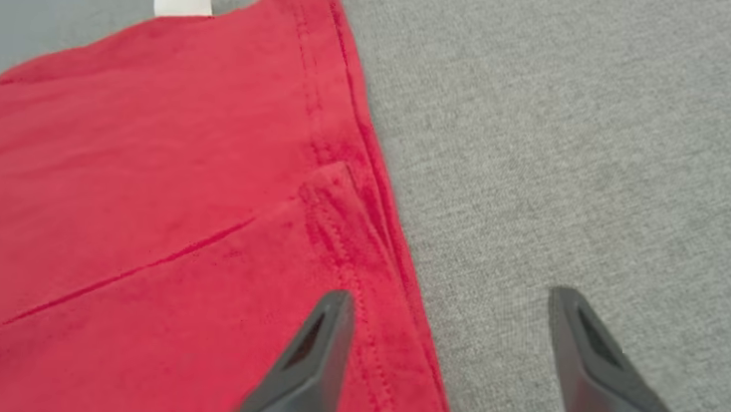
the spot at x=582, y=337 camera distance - 3.3 in
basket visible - no
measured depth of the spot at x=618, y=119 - 6.6 in
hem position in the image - x=353, y=206
